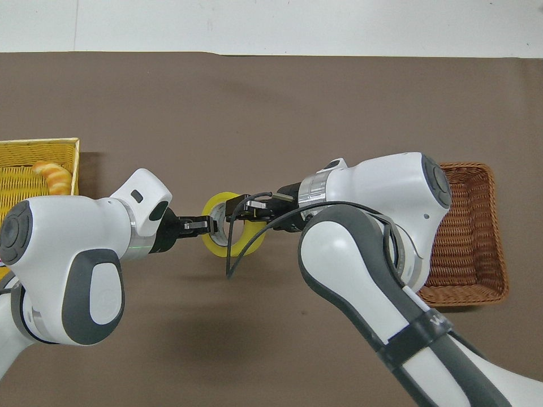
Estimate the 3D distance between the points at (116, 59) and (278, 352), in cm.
77.1
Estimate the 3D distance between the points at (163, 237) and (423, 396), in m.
0.377
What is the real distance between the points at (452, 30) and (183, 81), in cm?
67.2
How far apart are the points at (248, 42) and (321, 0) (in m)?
0.217
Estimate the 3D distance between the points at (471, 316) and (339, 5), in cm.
79.4
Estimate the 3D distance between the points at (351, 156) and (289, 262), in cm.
28.5
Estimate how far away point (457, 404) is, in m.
0.321
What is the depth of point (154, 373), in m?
0.825
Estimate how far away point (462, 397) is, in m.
0.320
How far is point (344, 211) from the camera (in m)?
0.416
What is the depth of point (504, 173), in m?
0.893
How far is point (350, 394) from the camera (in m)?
0.824
